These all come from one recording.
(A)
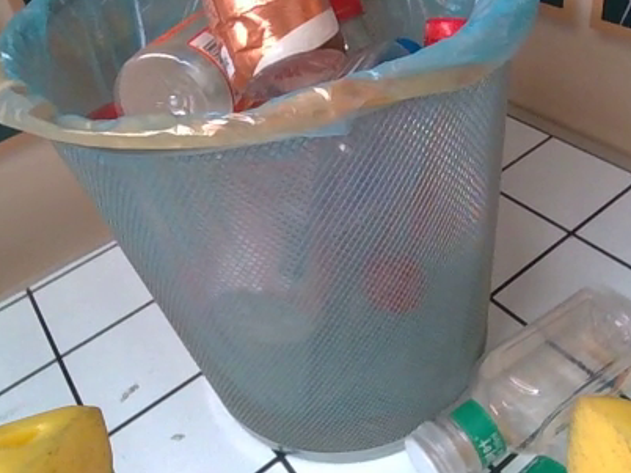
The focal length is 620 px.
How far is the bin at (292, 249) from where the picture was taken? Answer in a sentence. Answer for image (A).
The bin at (292, 249) lies at roughly 26.5 centimetres from the camera.

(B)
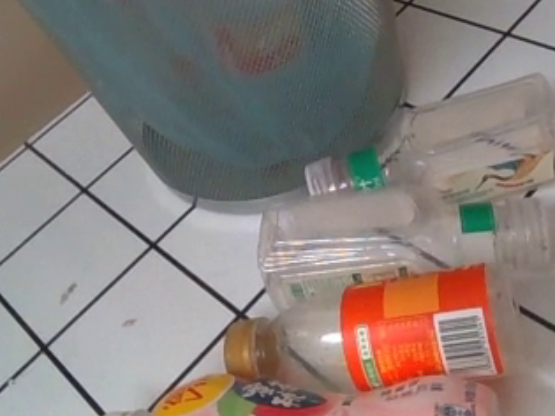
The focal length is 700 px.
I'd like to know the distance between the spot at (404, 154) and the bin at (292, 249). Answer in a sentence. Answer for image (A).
Between the spot at (404, 154) and the bin at (292, 249), the distance is 6.3 centimetres.

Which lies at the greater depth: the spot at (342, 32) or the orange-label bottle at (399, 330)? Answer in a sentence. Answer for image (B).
Measured from the camera, the farther of the spot at (342, 32) and the orange-label bottle at (399, 330) is the spot at (342, 32).

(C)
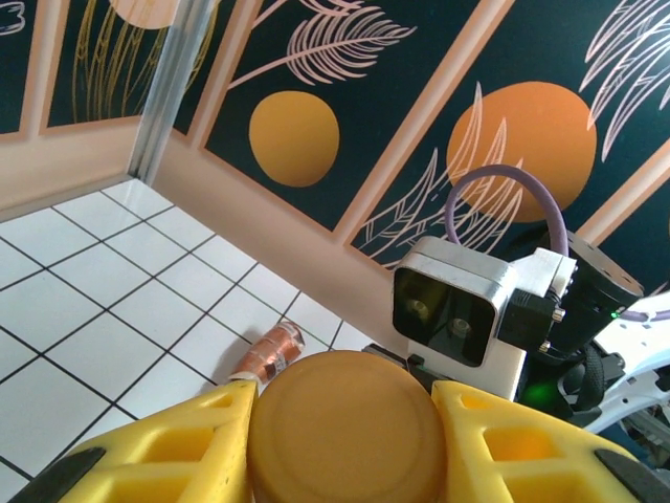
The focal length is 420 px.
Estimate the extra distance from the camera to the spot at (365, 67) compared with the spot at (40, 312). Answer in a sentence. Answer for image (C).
The offset in depth of the spot at (365, 67) relative to the spot at (40, 312) is 18.3 centimetres.

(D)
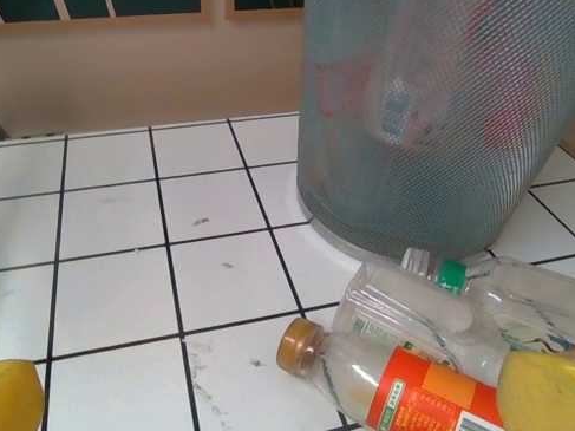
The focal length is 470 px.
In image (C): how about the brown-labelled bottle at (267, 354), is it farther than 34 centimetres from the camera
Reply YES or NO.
YES

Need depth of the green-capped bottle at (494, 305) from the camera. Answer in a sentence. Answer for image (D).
The green-capped bottle at (494, 305) appears at a camera distance of 36.0 centimetres.

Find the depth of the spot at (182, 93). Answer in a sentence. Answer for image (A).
The depth of the spot at (182, 93) is 29.1 centimetres.

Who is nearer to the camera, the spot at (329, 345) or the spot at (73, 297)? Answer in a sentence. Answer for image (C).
From the camera's viewpoint, the closer of the spot at (329, 345) and the spot at (73, 297) is the spot at (73, 297).

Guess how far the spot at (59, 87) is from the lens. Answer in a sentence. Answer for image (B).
Measured from the camera, the spot at (59, 87) is 72.5 centimetres away.

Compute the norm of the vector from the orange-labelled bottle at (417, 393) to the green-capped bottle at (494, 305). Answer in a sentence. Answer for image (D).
The segment joining the orange-labelled bottle at (417, 393) and the green-capped bottle at (494, 305) has a length of 11.6 centimetres.

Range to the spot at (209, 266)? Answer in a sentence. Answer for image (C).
The camera is separated from the spot at (209, 266) by 73.1 centimetres.

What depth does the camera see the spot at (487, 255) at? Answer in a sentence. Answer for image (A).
The spot at (487, 255) sits 34.0 centimetres from the camera.

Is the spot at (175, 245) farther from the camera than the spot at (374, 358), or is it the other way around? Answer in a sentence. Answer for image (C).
When the spot at (175, 245) and the spot at (374, 358) are compared by camera distance, the farther is the spot at (175, 245).

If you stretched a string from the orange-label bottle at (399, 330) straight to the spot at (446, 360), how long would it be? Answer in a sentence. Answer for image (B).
From the orange-label bottle at (399, 330) to the spot at (446, 360) it is 2.7 centimetres.

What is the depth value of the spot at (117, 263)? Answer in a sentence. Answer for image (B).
In camera coordinates, the spot at (117, 263) has a depth of 51.0 centimetres.

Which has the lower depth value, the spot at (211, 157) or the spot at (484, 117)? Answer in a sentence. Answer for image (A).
For the spot at (211, 157) versus the spot at (484, 117), closer to the camera is the spot at (211, 157).

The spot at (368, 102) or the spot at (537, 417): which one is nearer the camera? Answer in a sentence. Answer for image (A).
The spot at (368, 102) and the spot at (537, 417) differ in depth, and the closer of them is the spot at (368, 102).

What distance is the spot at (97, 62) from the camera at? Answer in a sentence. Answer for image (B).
The distance from the camera to the spot at (97, 62) comes out to 40.8 centimetres.

